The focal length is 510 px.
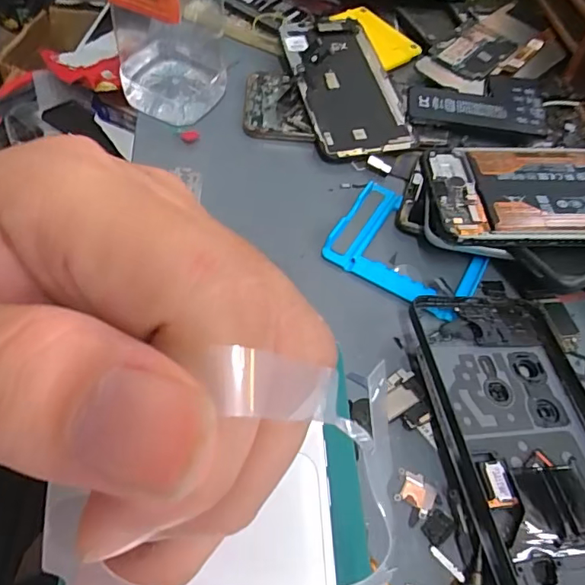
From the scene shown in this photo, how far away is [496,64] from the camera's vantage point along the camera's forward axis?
374 millimetres

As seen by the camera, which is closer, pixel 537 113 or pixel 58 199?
pixel 58 199

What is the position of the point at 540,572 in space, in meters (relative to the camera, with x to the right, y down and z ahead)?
(0.090, 0.102, 0.184)

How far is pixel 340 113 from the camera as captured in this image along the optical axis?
338 mm

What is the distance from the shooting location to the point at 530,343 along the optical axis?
0.847ft

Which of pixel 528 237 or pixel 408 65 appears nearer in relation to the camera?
pixel 528 237

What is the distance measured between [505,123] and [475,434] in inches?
8.76

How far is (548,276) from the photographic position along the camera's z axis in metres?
0.254

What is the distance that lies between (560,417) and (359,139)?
0.202m

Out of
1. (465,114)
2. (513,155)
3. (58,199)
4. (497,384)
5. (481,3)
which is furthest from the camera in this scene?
(481,3)

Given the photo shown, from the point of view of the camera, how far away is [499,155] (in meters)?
0.293

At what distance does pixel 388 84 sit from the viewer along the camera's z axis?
357 mm

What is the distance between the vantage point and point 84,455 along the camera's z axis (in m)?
0.067

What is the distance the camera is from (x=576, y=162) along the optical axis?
29.1 centimetres

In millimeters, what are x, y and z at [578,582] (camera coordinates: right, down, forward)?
(105, 106, 186)

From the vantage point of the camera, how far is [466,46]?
0.380 meters

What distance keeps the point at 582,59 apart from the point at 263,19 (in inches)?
9.68

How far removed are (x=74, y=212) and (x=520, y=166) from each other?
10.61 inches

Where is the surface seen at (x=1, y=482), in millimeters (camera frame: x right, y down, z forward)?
(-224, 146, 388)

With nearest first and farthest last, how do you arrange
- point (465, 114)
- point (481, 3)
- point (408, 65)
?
point (465, 114)
point (408, 65)
point (481, 3)

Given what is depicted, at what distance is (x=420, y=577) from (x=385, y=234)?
6.95 inches

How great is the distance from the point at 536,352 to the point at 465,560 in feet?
0.359

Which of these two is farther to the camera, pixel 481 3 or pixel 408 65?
pixel 481 3
